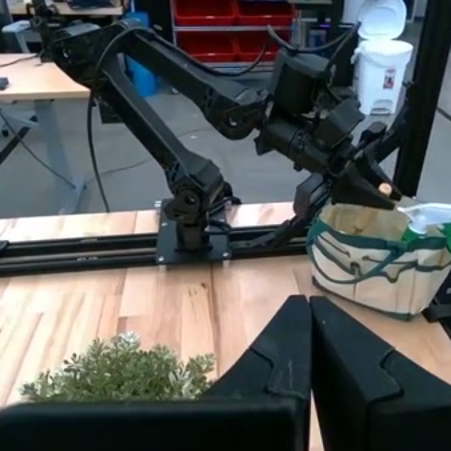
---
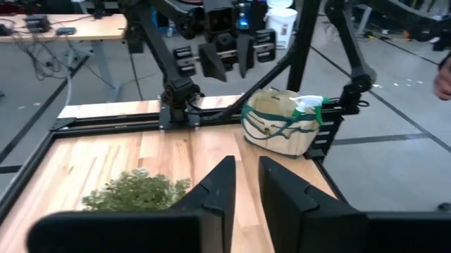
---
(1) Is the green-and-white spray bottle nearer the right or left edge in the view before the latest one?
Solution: right
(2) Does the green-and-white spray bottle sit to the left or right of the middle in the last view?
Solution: right
